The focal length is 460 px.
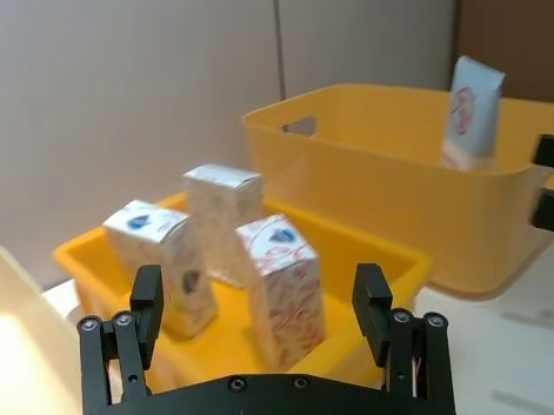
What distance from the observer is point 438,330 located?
0.159 metres

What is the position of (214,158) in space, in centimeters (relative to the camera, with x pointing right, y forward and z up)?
(-7.5, 55.3, 6.0)

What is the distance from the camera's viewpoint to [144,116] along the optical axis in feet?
1.538

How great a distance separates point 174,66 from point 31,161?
175 mm

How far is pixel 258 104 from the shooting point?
22.79 inches

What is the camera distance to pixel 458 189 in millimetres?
349

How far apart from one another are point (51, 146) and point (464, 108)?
359mm

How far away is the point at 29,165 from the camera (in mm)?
400

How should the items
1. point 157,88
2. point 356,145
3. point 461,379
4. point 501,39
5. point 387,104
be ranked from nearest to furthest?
point 461,379
point 157,88
point 387,104
point 356,145
point 501,39

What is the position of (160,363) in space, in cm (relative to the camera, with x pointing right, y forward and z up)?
(-7.1, 27.9, -9.5)

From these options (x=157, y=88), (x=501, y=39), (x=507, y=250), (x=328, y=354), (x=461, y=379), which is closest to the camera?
(x=328, y=354)

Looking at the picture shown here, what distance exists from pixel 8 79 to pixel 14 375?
0.780ft

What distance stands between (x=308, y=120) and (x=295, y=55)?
0.293ft

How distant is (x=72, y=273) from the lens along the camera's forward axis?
335mm

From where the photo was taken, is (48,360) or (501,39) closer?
(48,360)

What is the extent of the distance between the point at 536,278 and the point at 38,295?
399 millimetres

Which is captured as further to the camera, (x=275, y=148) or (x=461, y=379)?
(x=275, y=148)

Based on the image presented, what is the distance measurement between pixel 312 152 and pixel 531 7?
574mm

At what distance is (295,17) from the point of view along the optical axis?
0.584m

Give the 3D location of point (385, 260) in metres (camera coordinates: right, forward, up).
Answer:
(0.078, 0.342, -0.038)

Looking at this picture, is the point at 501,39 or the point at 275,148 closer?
the point at 275,148

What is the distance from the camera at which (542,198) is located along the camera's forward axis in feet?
0.755

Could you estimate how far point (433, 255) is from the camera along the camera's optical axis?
1.293ft
